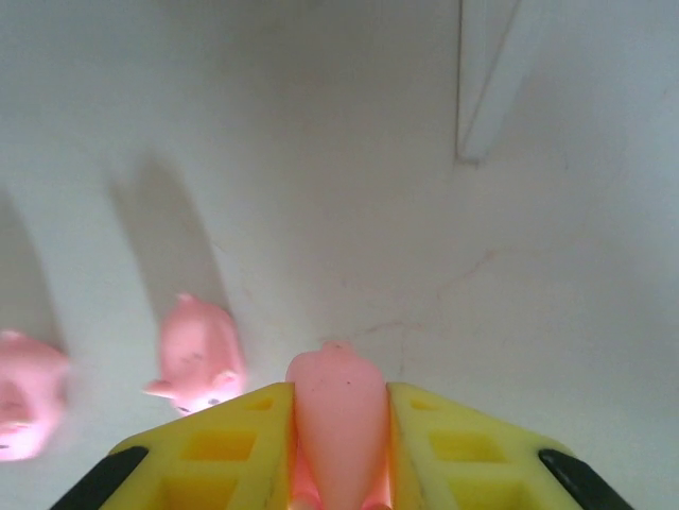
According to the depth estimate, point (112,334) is 18.4 centimetres from the camera.
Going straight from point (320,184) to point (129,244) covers 9.4 centimetres.
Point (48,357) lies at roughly 16.8 centimetres from the camera.
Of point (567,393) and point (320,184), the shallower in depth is point (567,393).
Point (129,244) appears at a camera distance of 19.5 centimetres.
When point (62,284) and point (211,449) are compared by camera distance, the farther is point (62,284).
